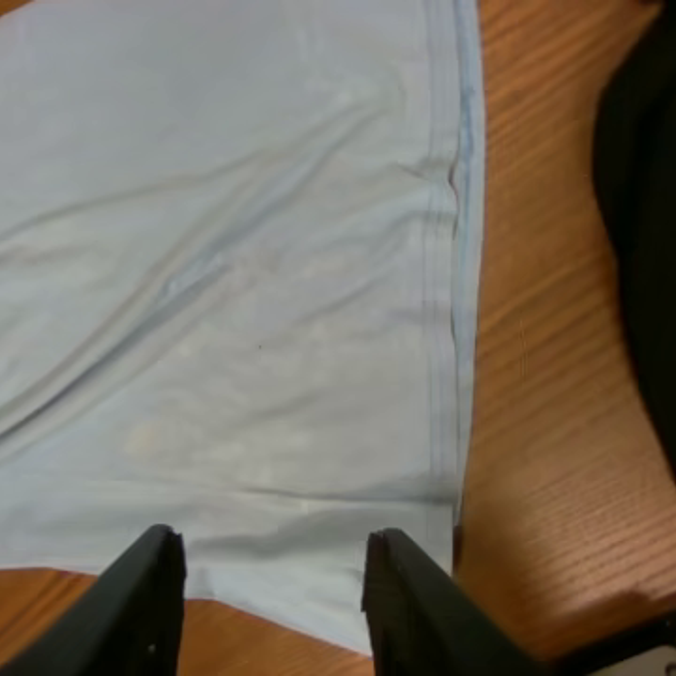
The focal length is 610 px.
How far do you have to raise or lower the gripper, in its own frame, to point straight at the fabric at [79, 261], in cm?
5.2 cm down
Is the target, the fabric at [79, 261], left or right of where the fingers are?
left
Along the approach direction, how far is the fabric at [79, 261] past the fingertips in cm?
31.6 cm
